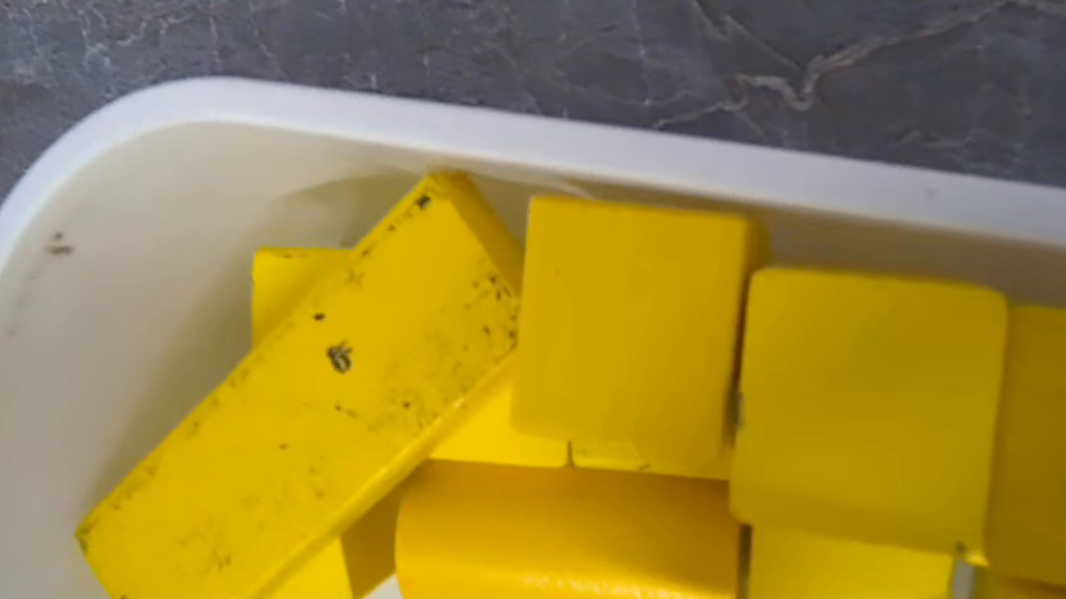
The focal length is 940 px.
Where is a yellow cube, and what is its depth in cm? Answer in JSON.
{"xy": [869, 356], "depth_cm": 11.0}
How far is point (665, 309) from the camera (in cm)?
11.7
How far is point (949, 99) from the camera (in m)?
0.165
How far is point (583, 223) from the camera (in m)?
0.120
